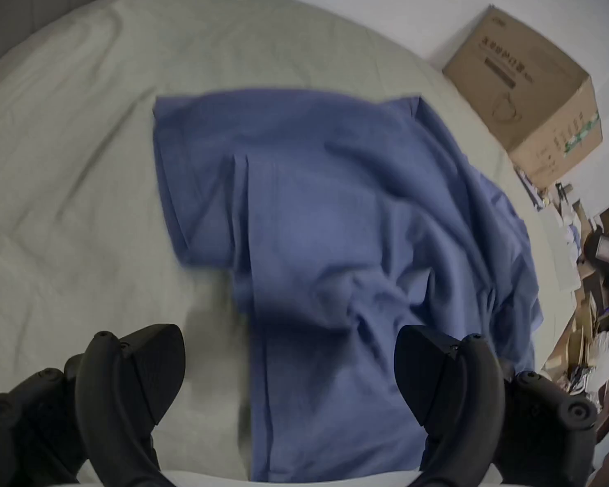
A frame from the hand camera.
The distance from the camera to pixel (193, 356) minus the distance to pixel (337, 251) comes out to -3.8cm.
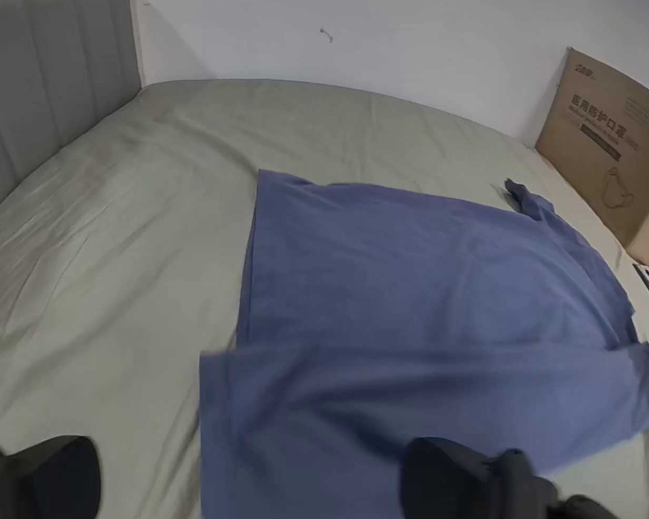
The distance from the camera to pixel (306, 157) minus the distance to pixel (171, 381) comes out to 26.5cm.
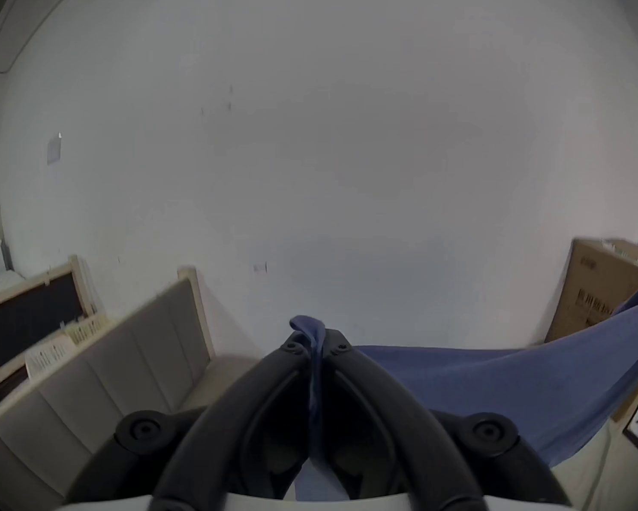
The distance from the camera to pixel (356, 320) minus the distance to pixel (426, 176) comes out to 16.4cm.
